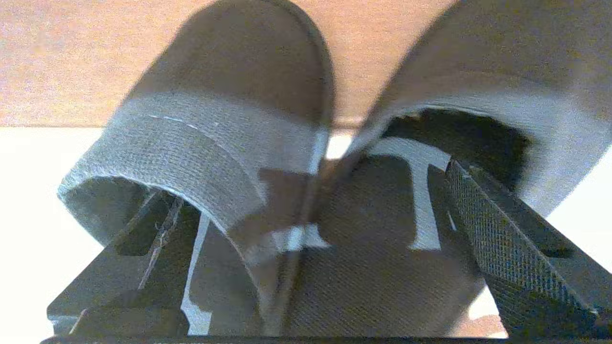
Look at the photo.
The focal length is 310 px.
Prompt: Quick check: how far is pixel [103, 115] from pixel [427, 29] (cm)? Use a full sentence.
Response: Taking depth into account, pixel [103, 115] and pixel [427, 29] are 19.6 centimetres apart.

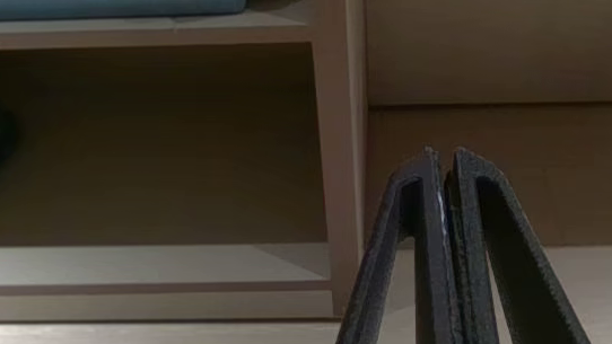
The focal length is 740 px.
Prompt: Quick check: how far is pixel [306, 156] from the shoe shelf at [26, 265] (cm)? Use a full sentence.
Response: Taking depth into account, pixel [306, 156] and the shoe shelf at [26, 265] are 42.2 centimetres apart.

